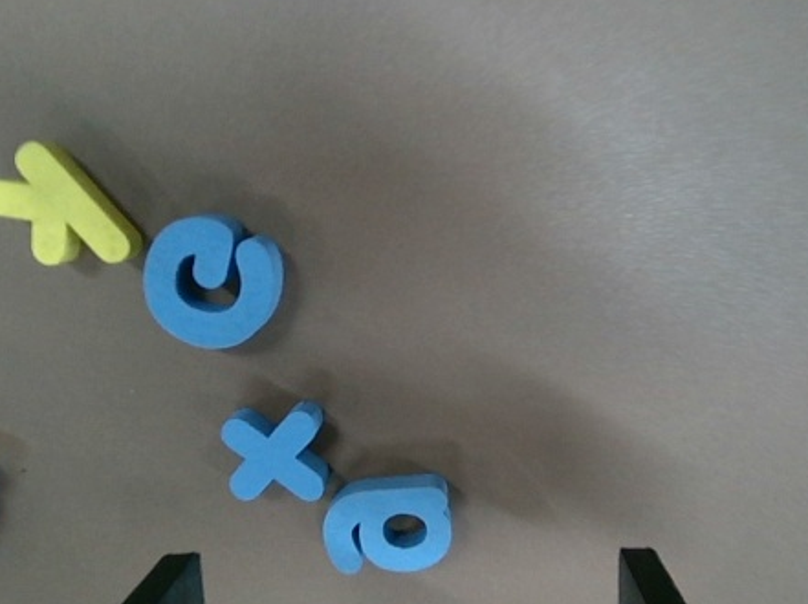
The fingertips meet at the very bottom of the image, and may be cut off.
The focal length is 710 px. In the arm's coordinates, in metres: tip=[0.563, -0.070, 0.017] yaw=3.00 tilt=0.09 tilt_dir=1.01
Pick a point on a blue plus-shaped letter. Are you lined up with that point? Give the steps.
Blue plus-shaped letter: at (273, 453)
Where the gripper would land: (417, 541)
Gap right in the image ≈ -0.036 m
Gap up in the image ≈ 0.024 m
Image right, in the arm's axes = (cos(yaw), sin(yaw)) = (cos(3.00), sin(3.00)) = (-0.990, 0.141)
Image up, in the arm's axes = (-sin(yaw), cos(yaw)) = (-0.141, -0.990)
Move = gap right × image right + gap up × image up = -0.036 × (-0.990, 0.141) + 0.024 × (-0.141, -0.990) = (0.032, -0.029) m
New position = tip + move = (0.563, -0.070) + (0.032, -0.029) = (0.595, -0.099) m
Distance to move = √(0.032² + (-0.029)²) = 0.043 m
Lined up (within 0.02 m)? 0.043 ≥ 0.02, so no
